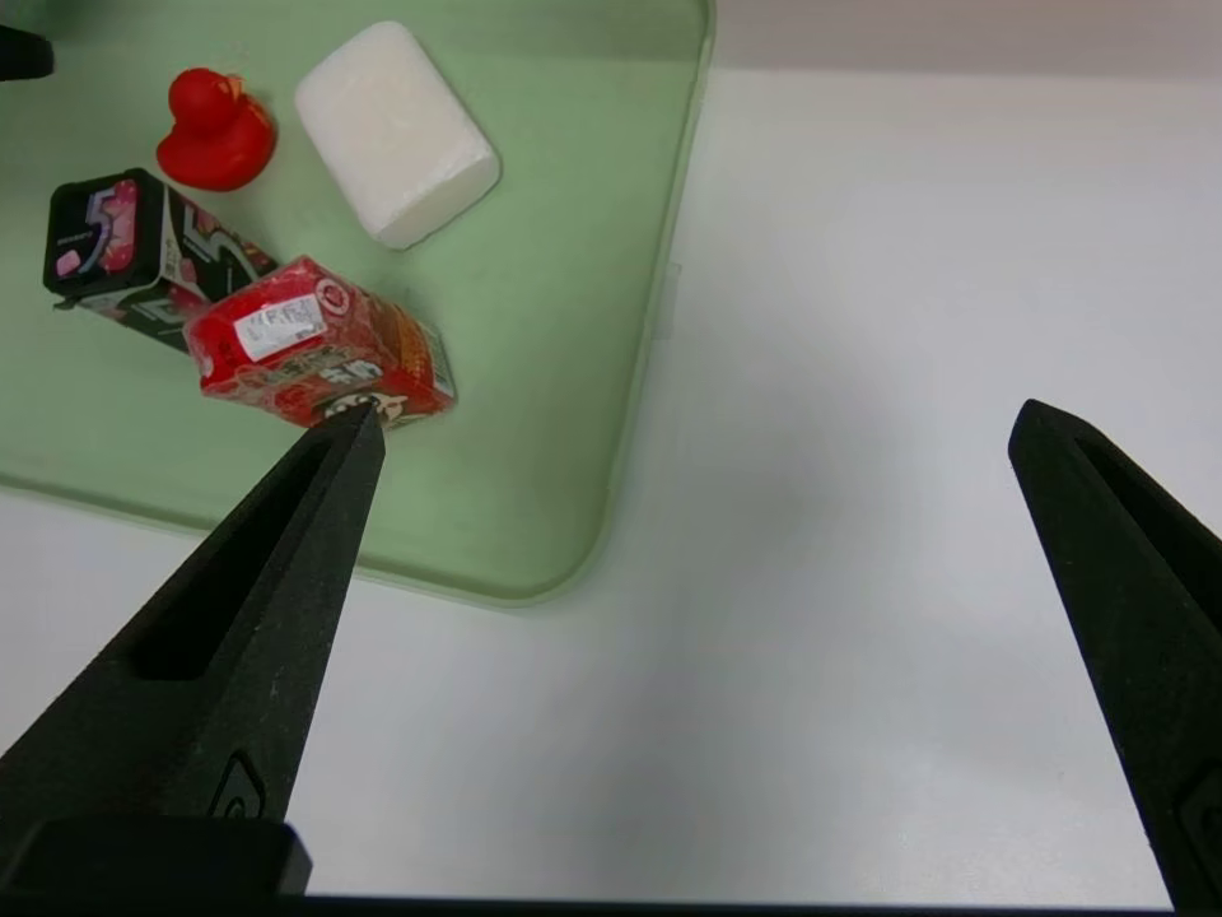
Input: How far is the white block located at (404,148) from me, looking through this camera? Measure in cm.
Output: 32.5 cm
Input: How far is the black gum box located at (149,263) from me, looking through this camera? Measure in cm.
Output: 28.0 cm
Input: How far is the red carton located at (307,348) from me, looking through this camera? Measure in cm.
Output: 24.5 cm
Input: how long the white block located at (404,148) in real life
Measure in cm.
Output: 8.8 cm
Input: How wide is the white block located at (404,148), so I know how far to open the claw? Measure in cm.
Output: 5.8 cm
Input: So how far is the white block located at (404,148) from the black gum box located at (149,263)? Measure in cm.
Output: 10.4 cm
